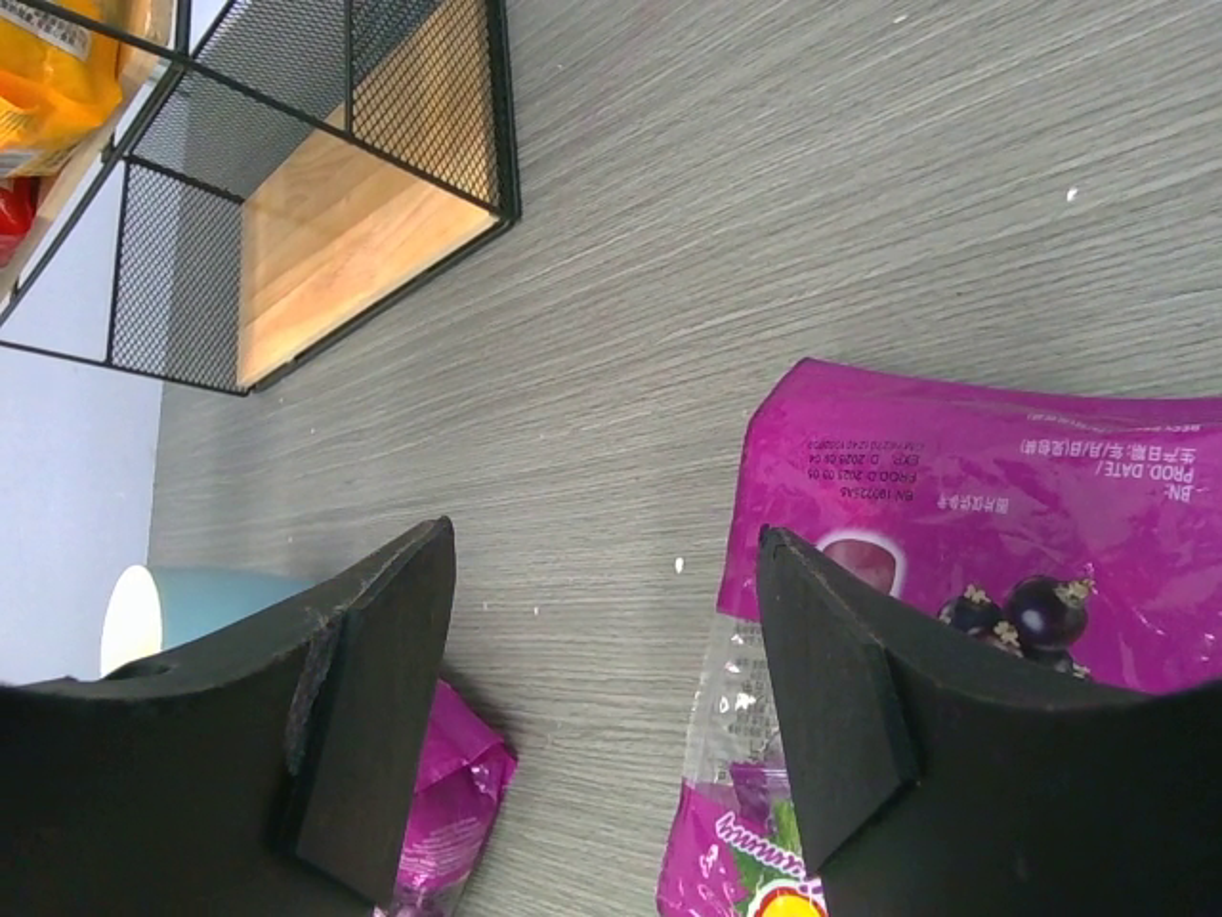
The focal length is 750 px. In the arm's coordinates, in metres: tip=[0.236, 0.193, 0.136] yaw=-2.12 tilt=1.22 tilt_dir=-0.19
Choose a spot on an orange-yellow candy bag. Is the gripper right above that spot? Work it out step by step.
Orange-yellow candy bag: at (58, 65)
Spot straight below the gripper: (866, 572)
Gap right in the image ≈ -0.182 m
Gap up in the image ≈ 0.164 m
Image right, in the arm's axes = (cos(yaw), sin(yaw)) = (cos(-2.12), sin(-2.12)) = (-0.522, -0.853)
Image up, in the arm's axes = (-sin(yaw), cos(yaw)) = (0.853, -0.522)
Move = gap right · image right + gap up · image up = -0.182 · (-0.522, -0.853) + 0.164 · (0.853, -0.522) = (0.235, 0.070) m
Target = tip + move = (0.236, 0.193) + (0.235, 0.070) = (0.471, 0.263) m
Length of the move = √(0.235² + 0.070²) = 0.245 m
Lined up (within 0.02 m)? 0.245 ≥ 0.02, so no
